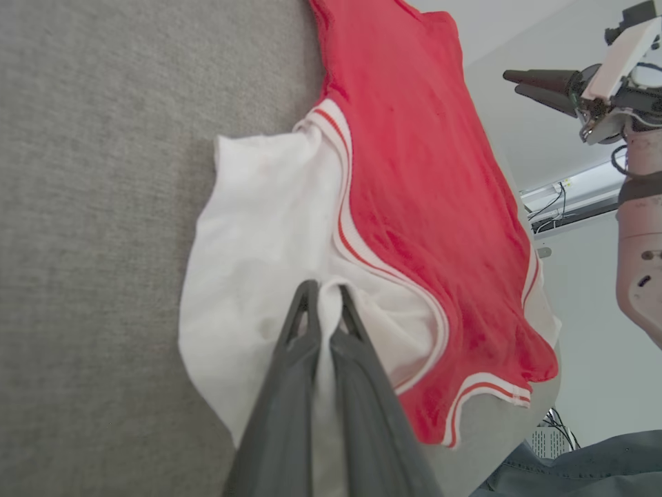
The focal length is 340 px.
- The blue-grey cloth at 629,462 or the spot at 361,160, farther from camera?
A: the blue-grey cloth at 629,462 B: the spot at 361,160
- A: the blue-grey cloth at 629,462
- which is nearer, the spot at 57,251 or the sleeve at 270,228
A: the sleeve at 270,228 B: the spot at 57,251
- B: the spot at 57,251
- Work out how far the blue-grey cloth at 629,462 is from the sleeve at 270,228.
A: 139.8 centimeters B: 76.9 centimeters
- B: 76.9 centimeters
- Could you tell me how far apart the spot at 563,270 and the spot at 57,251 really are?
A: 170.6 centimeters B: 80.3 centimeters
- A: 170.6 centimeters
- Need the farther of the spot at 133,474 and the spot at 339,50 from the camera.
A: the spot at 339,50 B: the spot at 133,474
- A: the spot at 339,50
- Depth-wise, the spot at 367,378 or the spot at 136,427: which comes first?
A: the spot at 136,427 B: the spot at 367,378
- B: the spot at 367,378
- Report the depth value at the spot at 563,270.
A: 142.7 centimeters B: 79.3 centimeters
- A: 142.7 centimeters
